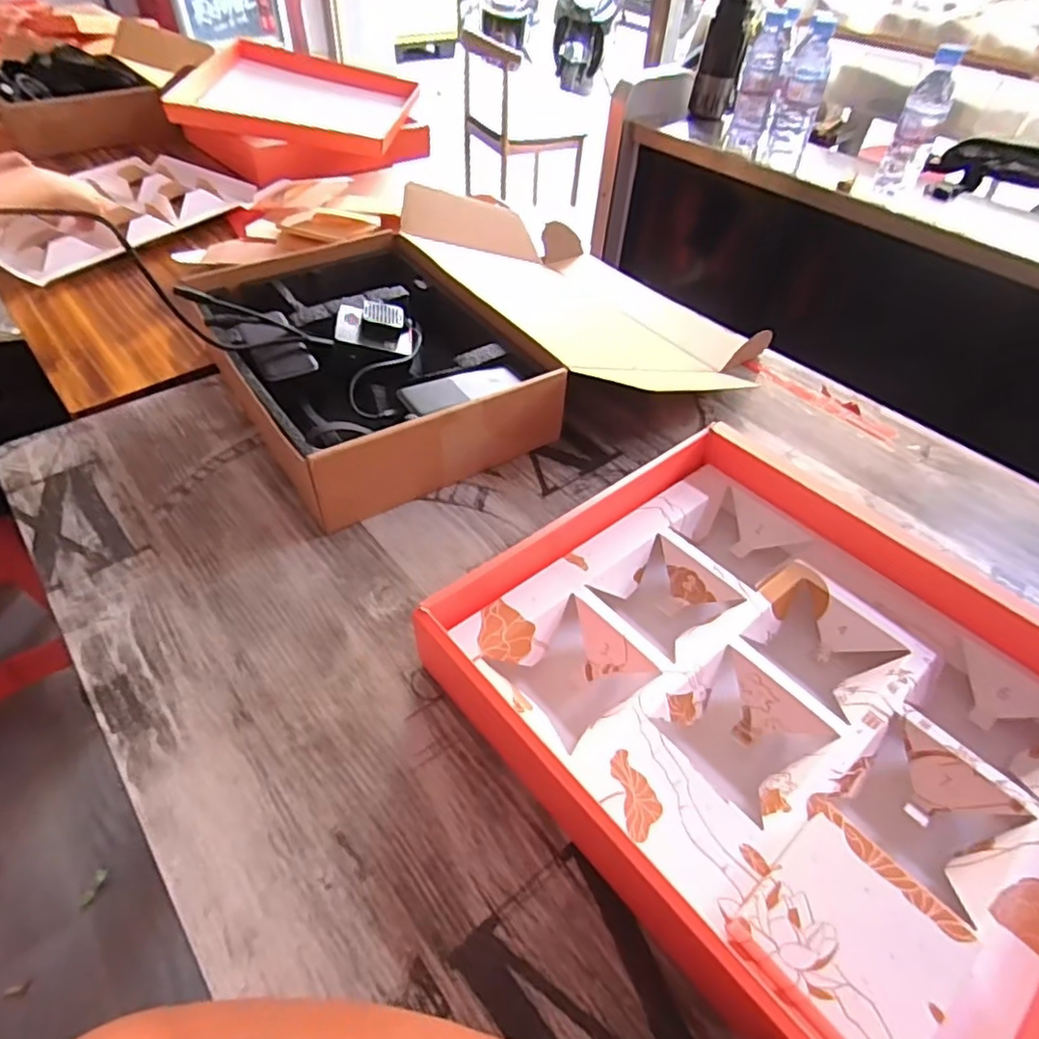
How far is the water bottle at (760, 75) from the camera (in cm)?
107.3
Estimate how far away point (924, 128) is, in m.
0.865
